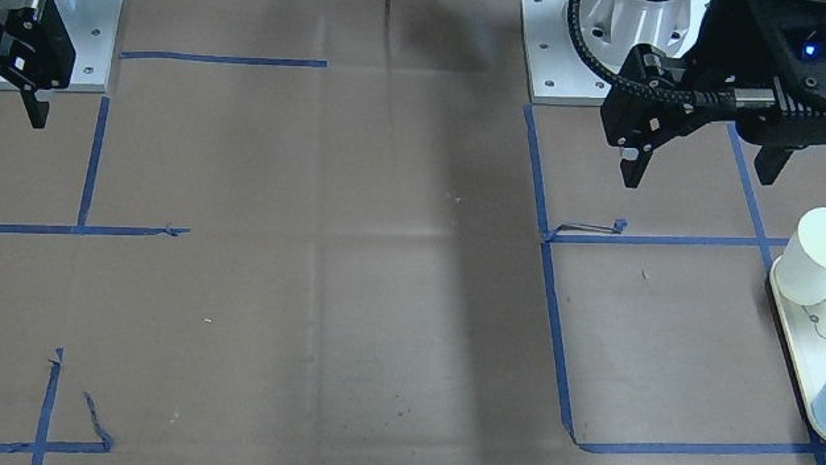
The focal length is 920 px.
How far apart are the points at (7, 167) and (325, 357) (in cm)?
41.3
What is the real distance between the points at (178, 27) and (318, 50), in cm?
17.1
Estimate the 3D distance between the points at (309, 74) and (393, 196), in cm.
20.2
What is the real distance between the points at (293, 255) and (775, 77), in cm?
56.2
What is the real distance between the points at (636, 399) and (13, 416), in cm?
59.2
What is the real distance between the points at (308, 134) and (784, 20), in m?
0.651
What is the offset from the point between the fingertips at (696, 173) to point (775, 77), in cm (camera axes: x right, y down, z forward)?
0.1, -3.3, -12.3
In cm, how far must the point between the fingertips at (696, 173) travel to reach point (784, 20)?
16.3
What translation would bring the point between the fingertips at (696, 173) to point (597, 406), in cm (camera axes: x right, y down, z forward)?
-0.2, 18.3, 28.1
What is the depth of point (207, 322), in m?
0.908
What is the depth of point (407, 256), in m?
0.958
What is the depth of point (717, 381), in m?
0.908
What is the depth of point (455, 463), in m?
0.854
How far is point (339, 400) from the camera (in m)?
0.879
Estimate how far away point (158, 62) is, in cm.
108.0
